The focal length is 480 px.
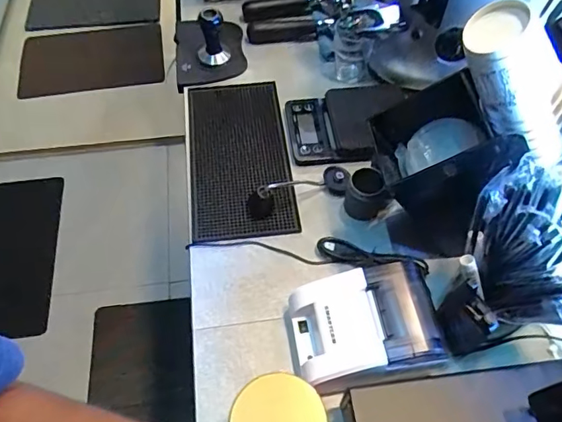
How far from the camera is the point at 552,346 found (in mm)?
581

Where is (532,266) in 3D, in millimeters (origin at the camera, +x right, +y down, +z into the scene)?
(242, 53, 464)

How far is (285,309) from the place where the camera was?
1.961 feet

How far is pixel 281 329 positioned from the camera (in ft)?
1.931

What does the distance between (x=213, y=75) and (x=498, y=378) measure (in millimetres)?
636

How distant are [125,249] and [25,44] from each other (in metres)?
1.211

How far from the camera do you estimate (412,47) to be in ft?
2.538

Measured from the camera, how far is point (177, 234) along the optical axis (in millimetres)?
1722

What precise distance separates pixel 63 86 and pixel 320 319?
204.2 centimetres

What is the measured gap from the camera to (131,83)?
2.076 m

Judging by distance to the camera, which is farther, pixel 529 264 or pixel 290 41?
pixel 290 41

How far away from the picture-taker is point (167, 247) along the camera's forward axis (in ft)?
5.588

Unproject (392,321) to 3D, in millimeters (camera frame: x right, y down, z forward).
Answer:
(118, 116, 509)

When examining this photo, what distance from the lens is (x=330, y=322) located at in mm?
522

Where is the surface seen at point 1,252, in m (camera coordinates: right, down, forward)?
(-1.053, 0.156, 1.815)

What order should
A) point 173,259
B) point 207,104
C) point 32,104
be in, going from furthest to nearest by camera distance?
point 32,104
point 173,259
point 207,104

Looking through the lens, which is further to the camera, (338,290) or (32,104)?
(32,104)

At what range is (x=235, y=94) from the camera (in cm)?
83.4

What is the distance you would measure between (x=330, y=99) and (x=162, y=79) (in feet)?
4.522

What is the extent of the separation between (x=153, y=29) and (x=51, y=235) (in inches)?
41.74

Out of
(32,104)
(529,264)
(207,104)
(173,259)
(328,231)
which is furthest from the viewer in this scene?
(32,104)

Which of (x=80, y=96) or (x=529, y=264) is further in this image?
(x=80, y=96)

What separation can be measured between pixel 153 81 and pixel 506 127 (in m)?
1.786
